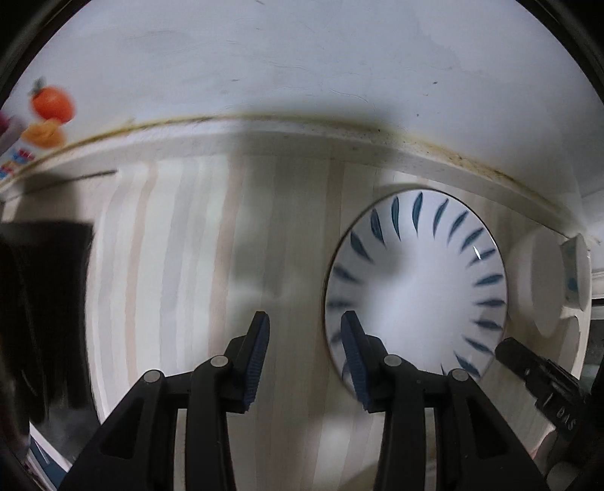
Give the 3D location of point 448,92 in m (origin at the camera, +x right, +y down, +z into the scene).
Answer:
(0.115, -0.129, 0.119)

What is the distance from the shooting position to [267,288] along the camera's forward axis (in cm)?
16.7

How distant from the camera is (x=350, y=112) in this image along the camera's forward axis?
0.545 ft

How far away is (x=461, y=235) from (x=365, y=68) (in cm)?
16.1

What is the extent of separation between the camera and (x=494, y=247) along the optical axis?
0.542 feet

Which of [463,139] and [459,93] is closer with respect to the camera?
[459,93]

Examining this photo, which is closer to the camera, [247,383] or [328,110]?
[247,383]

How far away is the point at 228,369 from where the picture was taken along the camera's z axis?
0.217ft

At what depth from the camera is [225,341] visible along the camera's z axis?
16.0 cm

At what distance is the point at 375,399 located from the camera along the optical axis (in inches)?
2.19

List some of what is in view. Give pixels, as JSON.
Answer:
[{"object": "plain white bowl", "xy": [543, 279]}, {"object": "black cooktop", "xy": [45, 302]}]

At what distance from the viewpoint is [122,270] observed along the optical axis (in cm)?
16.2

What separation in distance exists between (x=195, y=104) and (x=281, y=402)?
26.0cm

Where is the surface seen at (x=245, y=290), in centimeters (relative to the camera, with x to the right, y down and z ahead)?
(-4.1, 2.5, 16.6)

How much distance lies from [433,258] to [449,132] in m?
0.12

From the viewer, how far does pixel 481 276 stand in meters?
0.17

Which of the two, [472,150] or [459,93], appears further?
[472,150]

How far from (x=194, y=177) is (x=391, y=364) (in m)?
0.19
